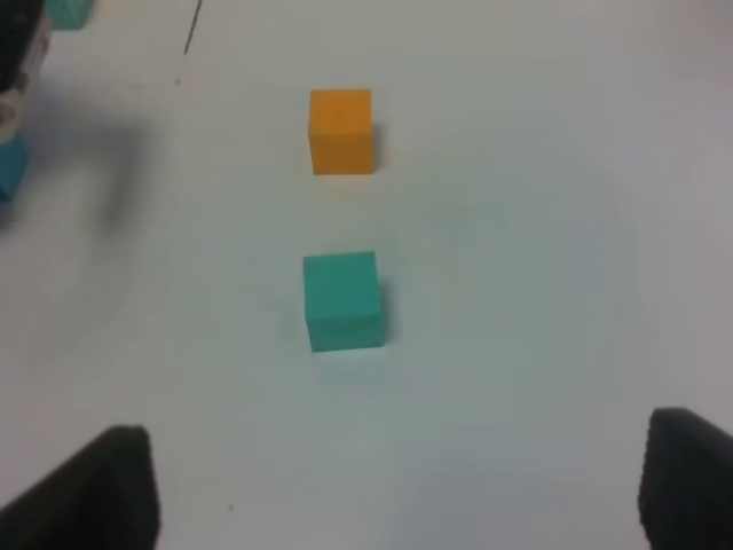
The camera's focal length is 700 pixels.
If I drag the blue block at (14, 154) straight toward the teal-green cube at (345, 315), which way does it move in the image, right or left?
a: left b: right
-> b
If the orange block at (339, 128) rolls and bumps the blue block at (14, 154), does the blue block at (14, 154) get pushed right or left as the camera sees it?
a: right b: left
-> b
